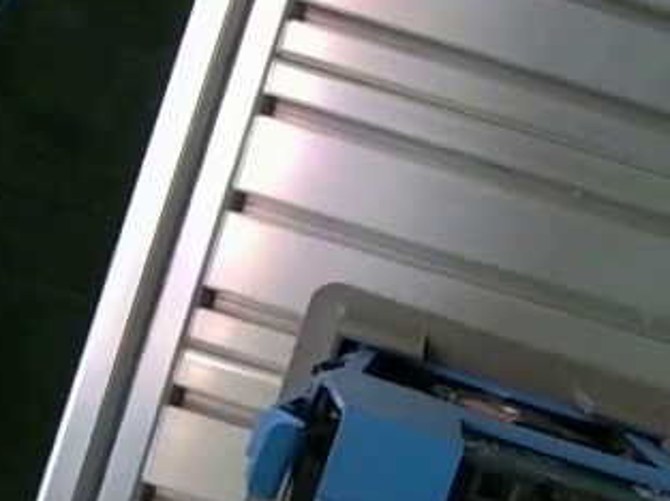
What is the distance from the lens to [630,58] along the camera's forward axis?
1.058ft

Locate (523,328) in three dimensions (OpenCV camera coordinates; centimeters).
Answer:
(7.4, 3.1, 32.7)

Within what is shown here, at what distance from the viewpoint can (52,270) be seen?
1211 millimetres

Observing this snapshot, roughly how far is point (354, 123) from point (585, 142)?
0.092 metres

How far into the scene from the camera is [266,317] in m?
0.343

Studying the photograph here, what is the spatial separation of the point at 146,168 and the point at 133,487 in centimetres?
12.5

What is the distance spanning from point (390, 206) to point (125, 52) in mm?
958

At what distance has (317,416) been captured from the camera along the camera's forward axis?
7.48 inches

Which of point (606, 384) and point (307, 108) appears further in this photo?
point (307, 108)

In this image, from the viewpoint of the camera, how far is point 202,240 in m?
0.344

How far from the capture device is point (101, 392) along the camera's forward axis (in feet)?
1.145

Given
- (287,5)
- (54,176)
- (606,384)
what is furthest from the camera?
(54,176)

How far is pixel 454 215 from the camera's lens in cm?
33.2

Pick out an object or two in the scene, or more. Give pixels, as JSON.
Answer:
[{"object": "disk", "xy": [508, 420]}]

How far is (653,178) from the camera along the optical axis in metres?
0.322

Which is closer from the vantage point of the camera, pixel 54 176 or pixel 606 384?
pixel 606 384

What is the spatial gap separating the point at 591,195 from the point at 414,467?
0.185 m

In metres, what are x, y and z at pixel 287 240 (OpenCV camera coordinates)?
(-0.018, -0.004, 0.340)
